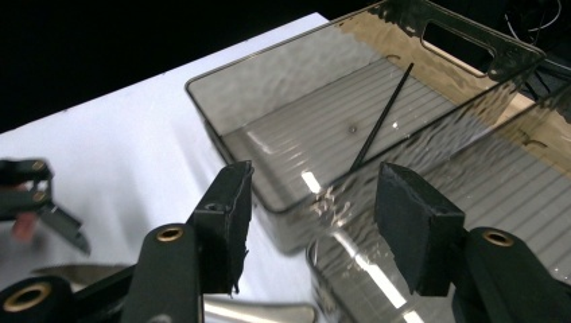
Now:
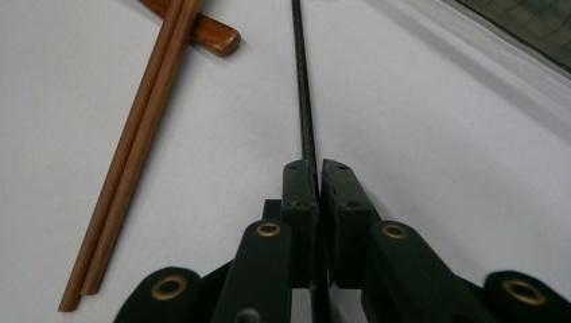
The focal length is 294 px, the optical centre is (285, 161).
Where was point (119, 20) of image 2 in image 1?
out of view
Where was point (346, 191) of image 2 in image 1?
on the gripper
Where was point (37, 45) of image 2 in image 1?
out of view
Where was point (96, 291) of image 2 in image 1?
out of view
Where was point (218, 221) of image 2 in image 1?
out of view
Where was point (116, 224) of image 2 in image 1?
out of view
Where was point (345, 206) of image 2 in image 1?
on the gripper
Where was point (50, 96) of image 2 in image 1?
out of view
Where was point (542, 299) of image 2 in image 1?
on the gripper
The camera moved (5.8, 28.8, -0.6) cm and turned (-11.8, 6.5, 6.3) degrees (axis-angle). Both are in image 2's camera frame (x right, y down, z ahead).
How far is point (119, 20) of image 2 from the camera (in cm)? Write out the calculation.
Match in image 1: out of view, so can't triangulate
Depth ≈ 15.9 cm
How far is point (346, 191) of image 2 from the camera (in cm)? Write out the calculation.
Match in image 1: it moves with the camera, so can't triangulate
Depth ≈ 7.8 cm
